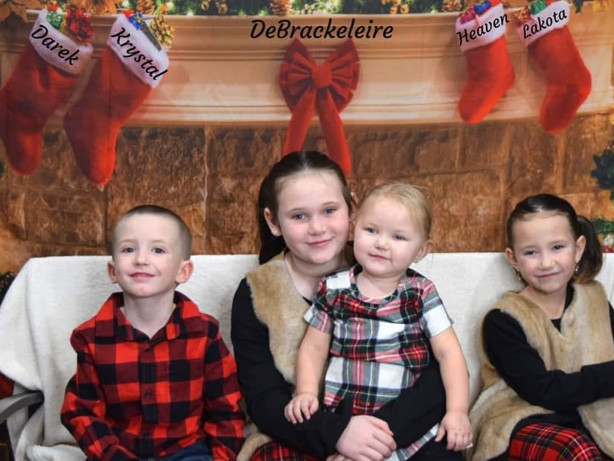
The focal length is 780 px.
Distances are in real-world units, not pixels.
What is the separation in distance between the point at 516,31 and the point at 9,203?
1.89m

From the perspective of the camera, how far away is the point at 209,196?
2.79 m

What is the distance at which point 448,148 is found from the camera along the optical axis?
279cm

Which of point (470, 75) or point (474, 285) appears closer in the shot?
point (474, 285)

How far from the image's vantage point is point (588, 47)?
9.17 ft

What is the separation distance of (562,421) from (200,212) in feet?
4.62

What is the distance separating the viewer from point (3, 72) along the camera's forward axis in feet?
8.98

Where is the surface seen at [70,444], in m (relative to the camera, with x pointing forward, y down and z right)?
(2.12, 0.58, -0.64)

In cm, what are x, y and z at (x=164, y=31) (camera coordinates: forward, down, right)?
(273, -69, -49)

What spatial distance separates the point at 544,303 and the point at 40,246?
174cm

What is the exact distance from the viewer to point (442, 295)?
2.25 meters

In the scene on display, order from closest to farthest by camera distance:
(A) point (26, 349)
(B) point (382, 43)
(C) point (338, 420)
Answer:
1. (C) point (338, 420)
2. (A) point (26, 349)
3. (B) point (382, 43)

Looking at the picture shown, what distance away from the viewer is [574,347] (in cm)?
209

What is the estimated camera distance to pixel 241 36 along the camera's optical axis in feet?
8.96

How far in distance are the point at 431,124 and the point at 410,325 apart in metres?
1.06

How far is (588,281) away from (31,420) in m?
1.60

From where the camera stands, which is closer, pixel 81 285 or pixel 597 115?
pixel 81 285

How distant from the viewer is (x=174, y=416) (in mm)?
1908

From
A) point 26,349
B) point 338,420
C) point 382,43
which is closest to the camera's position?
point 338,420

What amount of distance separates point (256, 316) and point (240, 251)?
2.61 feet

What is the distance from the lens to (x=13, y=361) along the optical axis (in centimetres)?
214

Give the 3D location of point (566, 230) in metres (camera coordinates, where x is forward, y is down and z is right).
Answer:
(2.11, 0.00, 0.70)

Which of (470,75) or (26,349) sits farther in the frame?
(470,75)
